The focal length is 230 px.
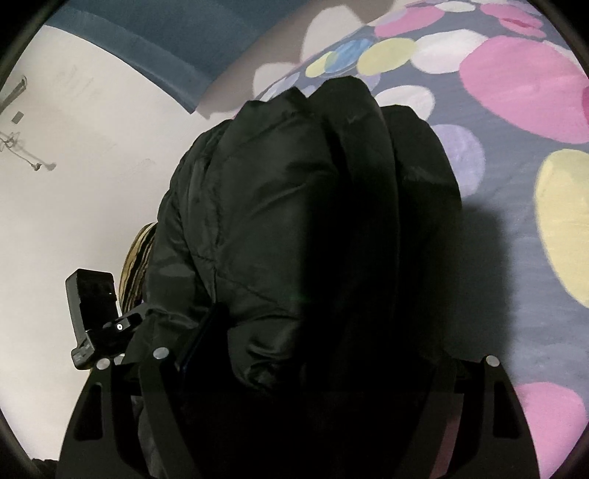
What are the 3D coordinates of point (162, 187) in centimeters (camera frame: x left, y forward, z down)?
(71.5, 102.2, -33.9)

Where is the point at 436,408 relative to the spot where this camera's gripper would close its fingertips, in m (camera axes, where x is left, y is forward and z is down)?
(-0.038, -0.086, 0.007)

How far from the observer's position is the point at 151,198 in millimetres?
997

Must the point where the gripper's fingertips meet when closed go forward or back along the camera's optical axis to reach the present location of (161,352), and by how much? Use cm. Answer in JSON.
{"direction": "back", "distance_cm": 6.0}

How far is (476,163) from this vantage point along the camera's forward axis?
0.103 metres

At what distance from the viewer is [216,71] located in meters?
0.453

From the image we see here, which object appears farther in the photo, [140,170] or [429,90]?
[140,170]

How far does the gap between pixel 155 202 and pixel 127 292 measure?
61.5 cm

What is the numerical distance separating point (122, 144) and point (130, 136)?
0.361ft

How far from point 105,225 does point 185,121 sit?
636 millimetres

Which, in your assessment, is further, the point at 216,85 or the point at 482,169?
the point at 216,85

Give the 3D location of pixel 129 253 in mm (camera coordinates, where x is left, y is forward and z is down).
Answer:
(617, 671, 6)

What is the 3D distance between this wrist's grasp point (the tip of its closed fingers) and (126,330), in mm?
145

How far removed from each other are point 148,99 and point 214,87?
317 millimetres

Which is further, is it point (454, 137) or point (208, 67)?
point (208, 67)

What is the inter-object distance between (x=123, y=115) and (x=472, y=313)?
124.1cm

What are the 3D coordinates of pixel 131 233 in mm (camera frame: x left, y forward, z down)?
(834, 929, -94)

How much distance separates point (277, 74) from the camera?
53.3cm

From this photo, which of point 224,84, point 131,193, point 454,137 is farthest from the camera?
point 131,193

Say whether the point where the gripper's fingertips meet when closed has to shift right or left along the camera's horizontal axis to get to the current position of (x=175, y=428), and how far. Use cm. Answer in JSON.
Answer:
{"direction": "left", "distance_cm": 3.3}

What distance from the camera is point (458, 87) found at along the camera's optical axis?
0.402 ft

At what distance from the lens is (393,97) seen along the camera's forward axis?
7.00 inches

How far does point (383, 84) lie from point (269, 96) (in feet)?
1.058

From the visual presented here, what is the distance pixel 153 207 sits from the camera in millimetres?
1011

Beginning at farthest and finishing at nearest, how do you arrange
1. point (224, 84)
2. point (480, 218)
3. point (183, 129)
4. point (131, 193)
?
point (131, 193), point (183, 129), point (224, 84), point (480, 218)

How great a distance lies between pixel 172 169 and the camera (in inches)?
40.05

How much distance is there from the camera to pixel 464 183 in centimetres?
10.7
